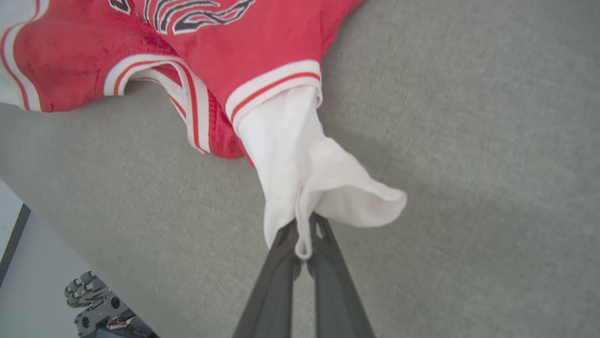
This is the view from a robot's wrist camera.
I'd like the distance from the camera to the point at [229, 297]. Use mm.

181 mm

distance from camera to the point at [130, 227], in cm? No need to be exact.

22 cm

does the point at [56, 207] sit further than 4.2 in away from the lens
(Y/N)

Y

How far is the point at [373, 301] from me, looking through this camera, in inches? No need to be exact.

6 in

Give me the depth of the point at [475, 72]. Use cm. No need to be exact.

15 cm

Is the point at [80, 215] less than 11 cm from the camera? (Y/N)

N

